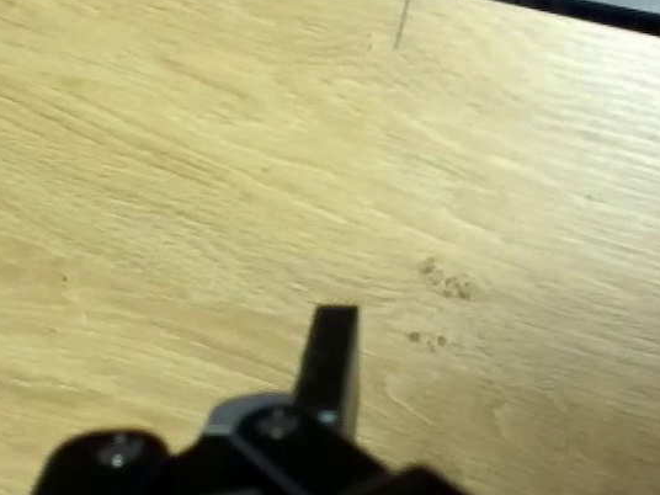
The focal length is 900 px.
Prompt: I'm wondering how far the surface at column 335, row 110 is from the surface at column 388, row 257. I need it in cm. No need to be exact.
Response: 7 centimetres

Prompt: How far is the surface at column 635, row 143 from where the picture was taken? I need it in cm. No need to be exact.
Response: 36 centimetres

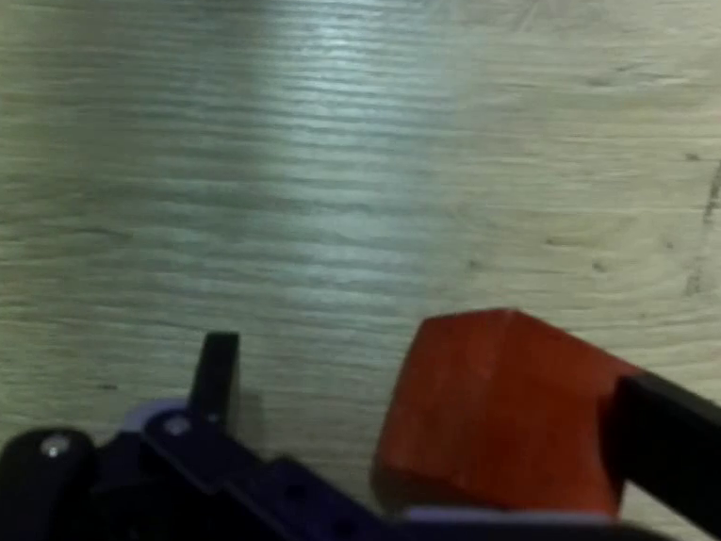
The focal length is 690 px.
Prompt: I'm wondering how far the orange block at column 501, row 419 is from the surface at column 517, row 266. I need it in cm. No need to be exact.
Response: 7 centimetres

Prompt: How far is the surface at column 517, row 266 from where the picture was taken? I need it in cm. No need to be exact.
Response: 20 centimetres

